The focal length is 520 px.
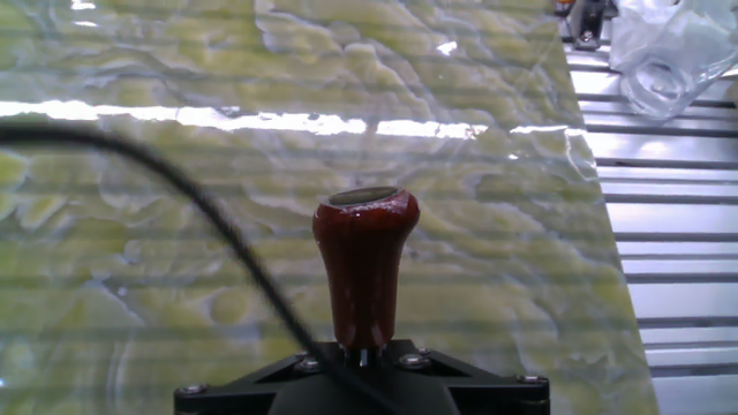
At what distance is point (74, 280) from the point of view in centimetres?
39.0

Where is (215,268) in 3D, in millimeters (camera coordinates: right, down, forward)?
(-123, 51, 409)

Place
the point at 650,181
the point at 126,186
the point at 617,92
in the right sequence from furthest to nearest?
the point at 617,92 → the point at 650,181 → the point at 126,186

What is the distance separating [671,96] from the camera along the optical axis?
551 mm

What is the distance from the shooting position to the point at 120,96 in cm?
46.4

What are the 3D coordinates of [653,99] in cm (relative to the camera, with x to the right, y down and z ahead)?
(29.2, -10.7, 54.5)

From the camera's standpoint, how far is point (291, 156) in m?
0.46

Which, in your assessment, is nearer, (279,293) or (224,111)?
(279,293)

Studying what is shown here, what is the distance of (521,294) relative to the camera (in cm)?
43.5

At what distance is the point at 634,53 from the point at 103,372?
0.58 meters

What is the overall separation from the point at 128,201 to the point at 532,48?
1.407 ft

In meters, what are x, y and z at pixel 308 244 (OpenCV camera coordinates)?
(-0.053, 0.035, 0.428)

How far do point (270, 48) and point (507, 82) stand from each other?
24.3 cm

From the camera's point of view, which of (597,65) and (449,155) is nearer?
(449,155)

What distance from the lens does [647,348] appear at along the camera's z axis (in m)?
0.43

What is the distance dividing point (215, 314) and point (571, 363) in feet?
0.92

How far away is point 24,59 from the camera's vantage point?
0.47 metres

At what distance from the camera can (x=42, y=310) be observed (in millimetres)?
377

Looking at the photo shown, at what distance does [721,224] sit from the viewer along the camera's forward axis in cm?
50.0

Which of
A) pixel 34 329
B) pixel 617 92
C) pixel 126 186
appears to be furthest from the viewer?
pixel 617 92

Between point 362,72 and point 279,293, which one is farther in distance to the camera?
point 362,72

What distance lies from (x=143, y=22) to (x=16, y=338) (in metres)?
0.30

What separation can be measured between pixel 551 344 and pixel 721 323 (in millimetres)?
163
